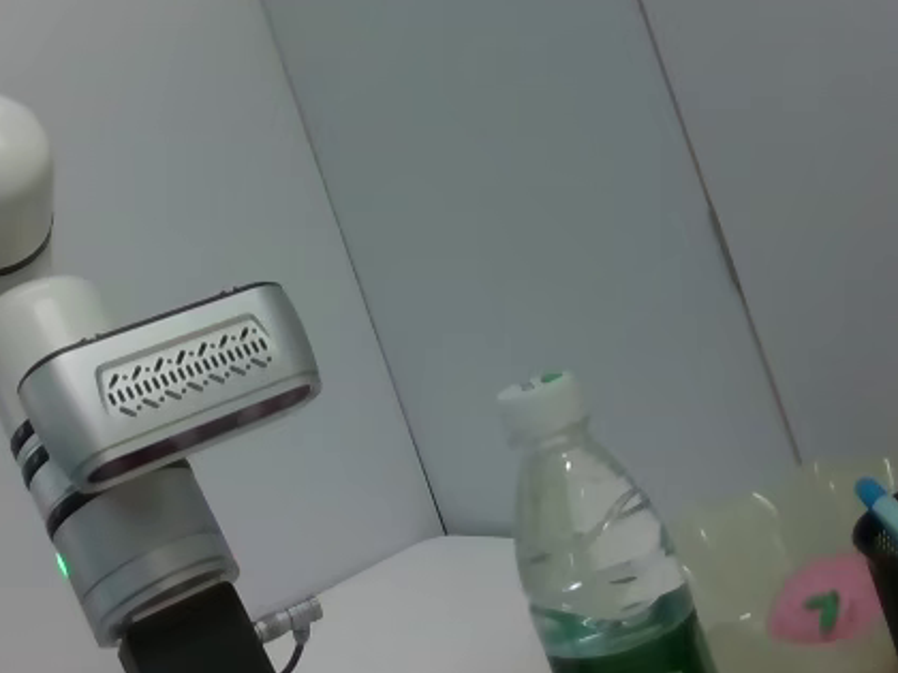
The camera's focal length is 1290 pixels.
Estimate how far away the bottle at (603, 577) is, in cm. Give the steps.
Actual size ≈ 5.7 cm
Edges: (529, 602), (675, 554)
Apparent size = √((675 - 529)² + (602 - 554)²) = 154 px
Depth = focal length × actual size / apparent size = 1290 × 5.7 / 154 = 47.7 cm
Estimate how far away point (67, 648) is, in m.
0.908
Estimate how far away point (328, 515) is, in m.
1.018
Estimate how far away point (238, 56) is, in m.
1.030
